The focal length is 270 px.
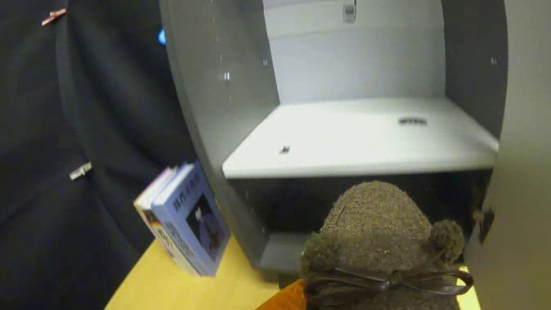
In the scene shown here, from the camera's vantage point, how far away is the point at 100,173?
0.818 meters

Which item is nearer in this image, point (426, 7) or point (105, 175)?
point (426, 7)

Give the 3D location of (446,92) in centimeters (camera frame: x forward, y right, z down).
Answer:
(42.4, 32.0, -14.5)

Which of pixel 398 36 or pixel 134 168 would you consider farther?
pixel 134 168

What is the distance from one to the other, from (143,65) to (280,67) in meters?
0.453

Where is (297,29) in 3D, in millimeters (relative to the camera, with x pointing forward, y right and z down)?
(474, 33, -282)

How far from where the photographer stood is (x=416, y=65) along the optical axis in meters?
0.436

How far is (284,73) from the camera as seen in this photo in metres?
0.527

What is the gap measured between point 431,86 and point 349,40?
19.1cm

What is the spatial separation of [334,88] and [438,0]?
300 millimetres

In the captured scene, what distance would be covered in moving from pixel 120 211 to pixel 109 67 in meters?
0.586

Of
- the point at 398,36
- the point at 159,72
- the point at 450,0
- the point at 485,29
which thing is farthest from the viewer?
the point at 159,72

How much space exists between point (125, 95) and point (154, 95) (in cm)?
10.2

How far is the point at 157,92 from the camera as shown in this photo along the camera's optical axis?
28.68 inches

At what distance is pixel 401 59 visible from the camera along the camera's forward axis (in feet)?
1.443

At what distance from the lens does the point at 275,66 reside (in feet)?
1.723

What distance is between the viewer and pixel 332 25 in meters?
0.450

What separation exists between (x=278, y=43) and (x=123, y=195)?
0.792 metres

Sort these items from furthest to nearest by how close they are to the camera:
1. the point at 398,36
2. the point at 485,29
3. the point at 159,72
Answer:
1. the point at 159,72
2. the point at 398,36
3. the point at 485,29

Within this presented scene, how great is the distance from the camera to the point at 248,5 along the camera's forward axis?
1.316 feet

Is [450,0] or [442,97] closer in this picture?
[450,0]

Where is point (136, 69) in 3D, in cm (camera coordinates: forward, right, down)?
(69.0, -43.0, -29.1)

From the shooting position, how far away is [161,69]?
695 mm
